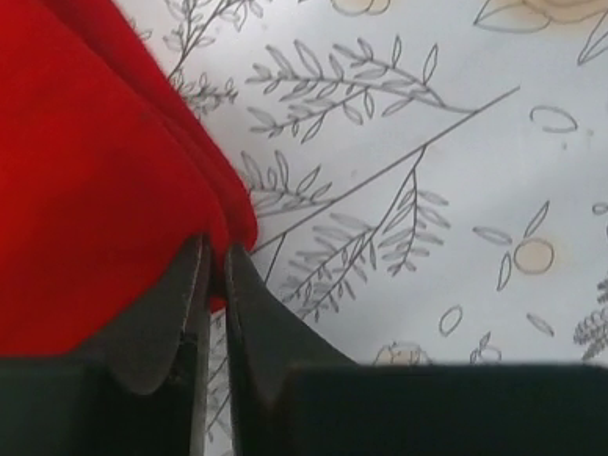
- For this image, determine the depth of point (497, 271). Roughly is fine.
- Close to 16 centimetres.
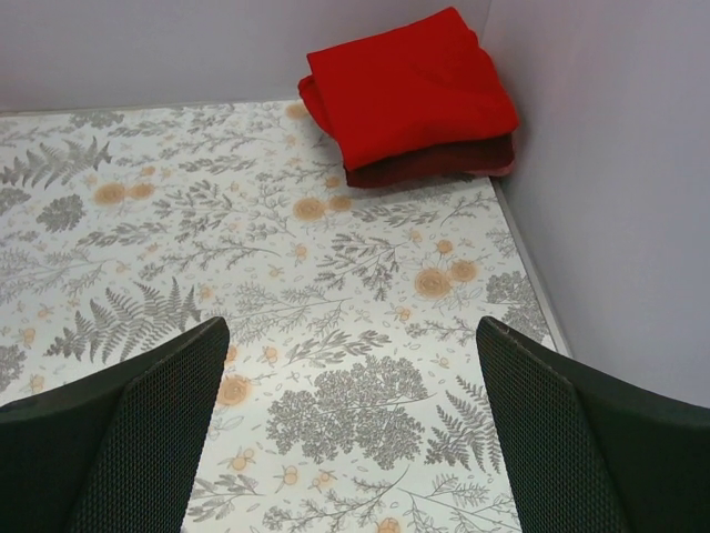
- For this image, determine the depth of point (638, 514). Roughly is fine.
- Close to 7 centimetres.
